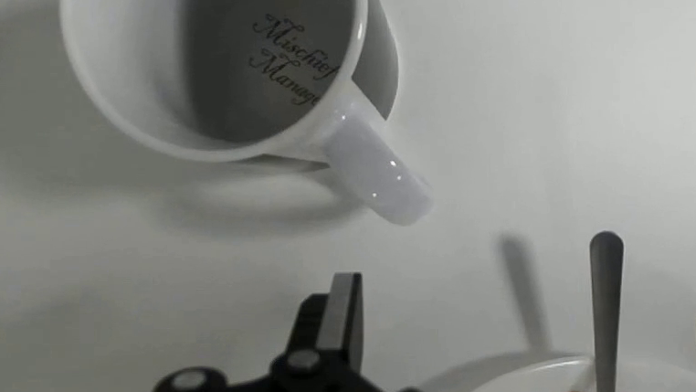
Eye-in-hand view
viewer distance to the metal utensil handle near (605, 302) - 26.0 centimeters
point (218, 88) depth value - 27.8 centimeters
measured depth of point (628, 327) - 26.3 centimeters
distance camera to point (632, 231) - 26.3 centimeters
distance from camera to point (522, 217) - 27.2 centimeters
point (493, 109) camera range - 27.5 centimeters
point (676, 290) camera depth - 26.0 centimeters
